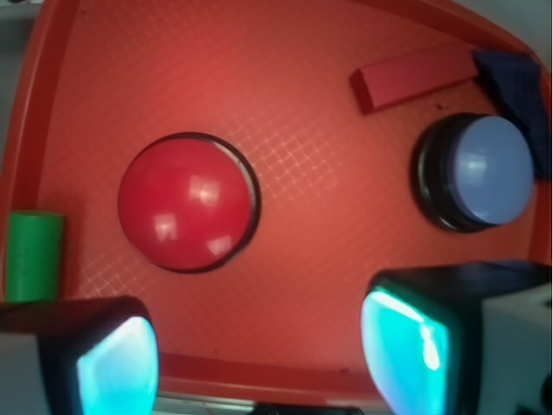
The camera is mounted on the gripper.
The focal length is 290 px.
Q1. Camera-to-spot at (x=298, y=305) range? I need it in millimeters. No need to be exact. Say it as you would aloud.
A1. one hundred ninety-three millimetres

Q2. Distance from the spot at (x=200, y=261) to the spot at (x=298, y=305)? I need it in millimeters. No need to be exact. Say it as you would aloud.
A2. eighty millimetres

Q3. I want to know how far the spot at (x=537, y=233) is from the camera. I need it in millimeters. No need to be exact. Say it as you would aloud.
A3. two hundred sixteen millimetres

Q4. How far is the spot at (x=541, y=79) located from the spot at (x=41, y=154)? I need it in millimeters. No need to be exact. Say it as you would aloud.
A4. three hundred seventy-five millimetres

Q5. Report the depth value at the spot at (x=215, y=102). I need it in millimeters. No need to be exact. Say it as you would aloud.
A5. one hundred eighty millimetres

Q6. depth of the spot at (x=200, y=261)
I need it in millimeters. No need to be exact. Say it as you would aloud.
A6. one hundred fifty-two millimetres

Q7. please estimate depth for the spot at (x=168, y=361)
I need it in millimeters. No need to be exact. Say it as you would aloud.
A7. one hundred eighty millimetres

